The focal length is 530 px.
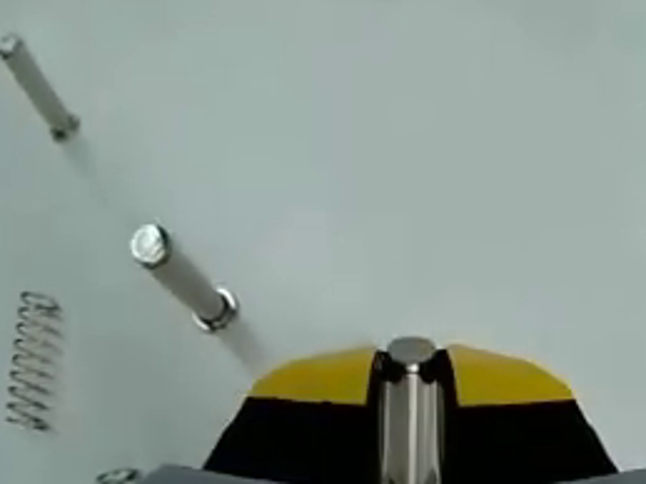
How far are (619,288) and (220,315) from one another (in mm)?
141

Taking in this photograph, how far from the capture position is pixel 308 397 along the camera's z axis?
3.67 inches

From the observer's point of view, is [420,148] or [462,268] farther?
[420,148]

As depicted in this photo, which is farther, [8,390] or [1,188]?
[1,188]

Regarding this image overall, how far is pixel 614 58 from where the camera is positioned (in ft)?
0.702

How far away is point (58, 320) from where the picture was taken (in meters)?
0.190

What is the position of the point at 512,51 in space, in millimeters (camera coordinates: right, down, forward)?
(88, -87, 222)

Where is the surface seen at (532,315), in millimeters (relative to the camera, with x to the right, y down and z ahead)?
(70, 28, 171)

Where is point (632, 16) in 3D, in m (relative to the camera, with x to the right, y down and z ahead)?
(0.162, -0.113, 0.225)

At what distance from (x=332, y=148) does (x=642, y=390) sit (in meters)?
0.149

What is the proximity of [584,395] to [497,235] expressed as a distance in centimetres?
6.6

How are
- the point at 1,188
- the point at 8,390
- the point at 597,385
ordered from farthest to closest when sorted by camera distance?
the point at 1,188, the point at 8,390, the point at 597,385

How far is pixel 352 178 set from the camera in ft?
0.667

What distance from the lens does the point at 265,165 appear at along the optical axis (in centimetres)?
21.0

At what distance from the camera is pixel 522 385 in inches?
3.60

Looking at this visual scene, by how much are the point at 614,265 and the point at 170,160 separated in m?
0.181

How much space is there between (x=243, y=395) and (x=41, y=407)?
8.1cm

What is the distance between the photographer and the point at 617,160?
0.628ft

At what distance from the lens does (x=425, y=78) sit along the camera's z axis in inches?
8.67

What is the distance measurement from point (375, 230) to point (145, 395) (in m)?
0.103

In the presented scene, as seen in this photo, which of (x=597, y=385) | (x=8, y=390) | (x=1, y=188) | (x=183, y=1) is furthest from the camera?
(x=183, y=1)

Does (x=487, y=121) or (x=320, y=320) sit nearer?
(x=320, y=320)

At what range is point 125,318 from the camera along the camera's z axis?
188mm
